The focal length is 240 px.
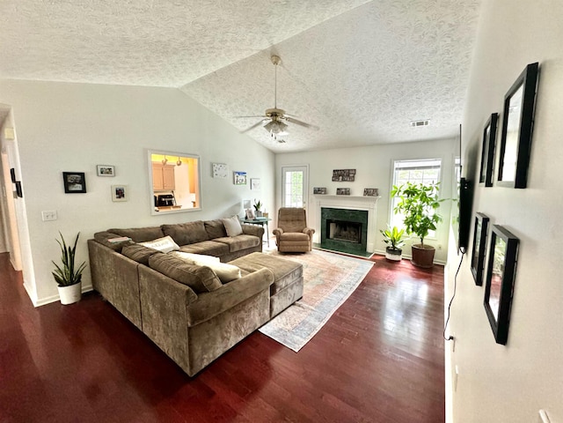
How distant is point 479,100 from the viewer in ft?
5.31

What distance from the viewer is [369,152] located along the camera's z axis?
17.0ft

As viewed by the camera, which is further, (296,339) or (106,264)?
(106,264)

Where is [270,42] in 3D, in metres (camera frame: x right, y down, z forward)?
(-0.12, -1.83, 2.56)

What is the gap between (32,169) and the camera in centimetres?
288

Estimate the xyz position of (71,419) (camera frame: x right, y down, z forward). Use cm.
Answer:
(-140, 138, 157)

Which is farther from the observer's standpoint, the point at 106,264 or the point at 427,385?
the point at 106,264

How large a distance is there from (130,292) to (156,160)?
4016 millimetres

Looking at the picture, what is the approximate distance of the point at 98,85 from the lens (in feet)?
10.8

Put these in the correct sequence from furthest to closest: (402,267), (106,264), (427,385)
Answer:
(402,267) > (106,264) > (427,385)

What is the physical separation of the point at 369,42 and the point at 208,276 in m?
2.75

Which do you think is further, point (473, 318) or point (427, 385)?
point (427, 385)

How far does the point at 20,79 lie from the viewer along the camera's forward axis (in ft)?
8.98

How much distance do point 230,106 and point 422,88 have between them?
305cm

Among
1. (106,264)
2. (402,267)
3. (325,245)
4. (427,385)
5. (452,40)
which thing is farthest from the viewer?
(325,245)

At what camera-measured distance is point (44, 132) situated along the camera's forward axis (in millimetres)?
2924

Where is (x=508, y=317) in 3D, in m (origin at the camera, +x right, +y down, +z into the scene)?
(0.62, 0.29, 0.64)

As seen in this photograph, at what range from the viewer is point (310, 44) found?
2559 mm

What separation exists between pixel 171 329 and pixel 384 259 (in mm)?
4184

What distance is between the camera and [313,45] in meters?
2.56

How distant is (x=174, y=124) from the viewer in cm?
418

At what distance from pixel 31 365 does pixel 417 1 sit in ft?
14.5

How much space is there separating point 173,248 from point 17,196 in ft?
6.83
